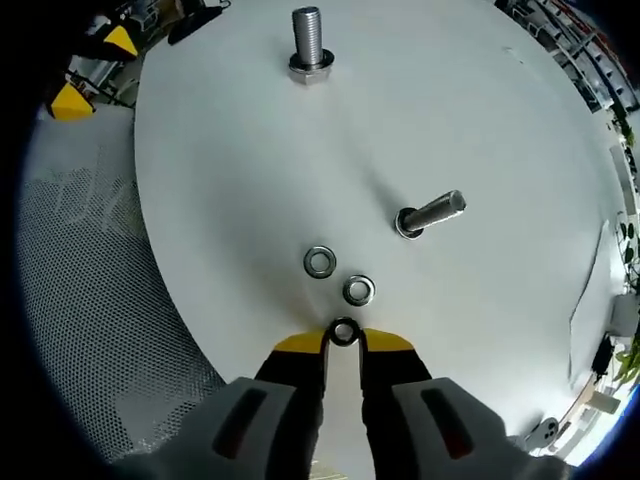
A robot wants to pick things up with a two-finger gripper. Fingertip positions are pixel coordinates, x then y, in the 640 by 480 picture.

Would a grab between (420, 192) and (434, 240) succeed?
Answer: Yes

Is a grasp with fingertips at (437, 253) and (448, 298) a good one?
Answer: No

